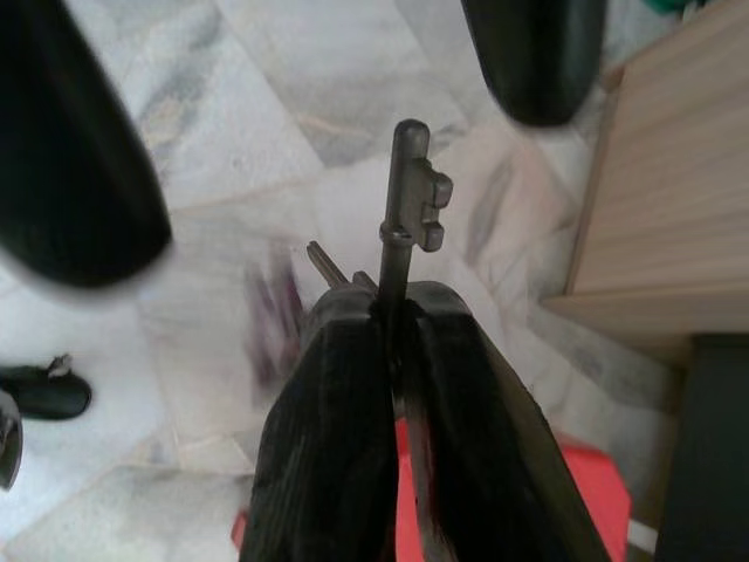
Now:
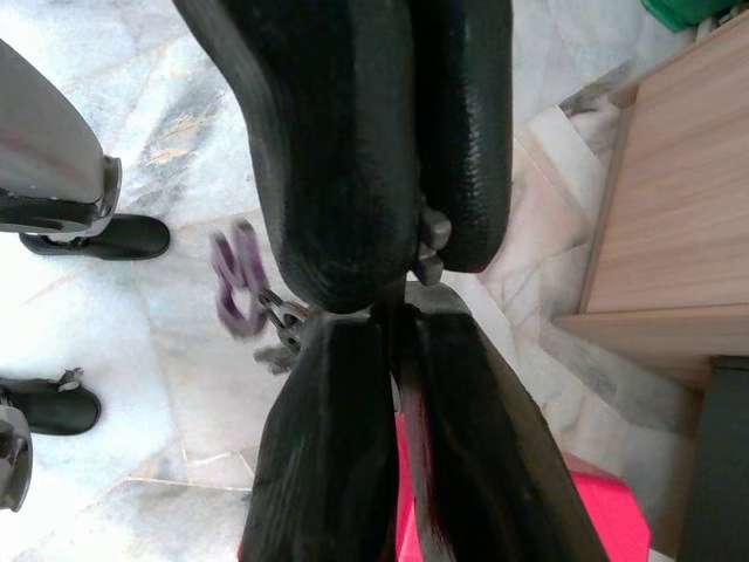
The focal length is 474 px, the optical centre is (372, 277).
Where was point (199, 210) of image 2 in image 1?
[186, 195]
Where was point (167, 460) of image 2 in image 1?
[160, 444]
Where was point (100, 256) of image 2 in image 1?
hidden
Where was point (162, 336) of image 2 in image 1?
[151, 321]
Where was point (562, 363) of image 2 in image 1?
[549, 344]
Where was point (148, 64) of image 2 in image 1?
[131, 48]
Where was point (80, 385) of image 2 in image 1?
[69, 372]
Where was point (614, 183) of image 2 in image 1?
[600, 165]
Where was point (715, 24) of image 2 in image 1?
[701, 5]
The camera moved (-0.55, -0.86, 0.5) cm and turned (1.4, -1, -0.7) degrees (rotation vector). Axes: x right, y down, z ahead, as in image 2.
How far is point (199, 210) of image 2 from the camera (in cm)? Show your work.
Same point in image 1: (186, 195)
Lens distortion: small
With the camera's turn undone = (186, 195) rotated by (-1.4, 1, 0.7) degrees = (197, 205)
Shift in y = 205 - 210 = -5 px, too small to triangulate
Depth by eye ≈ 73.3 cm
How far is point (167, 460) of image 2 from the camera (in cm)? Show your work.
Same point in image 1: (160, 444)
Lens distortion: small
With the camera's turn undone = (160, 444) rotated by (-1.4, 1, 0.7) degrees = (166, 453)
Shift in y = 453 - 460 = -7 px, too small to triangulate
Depth by eye ≈ 67.6 cm
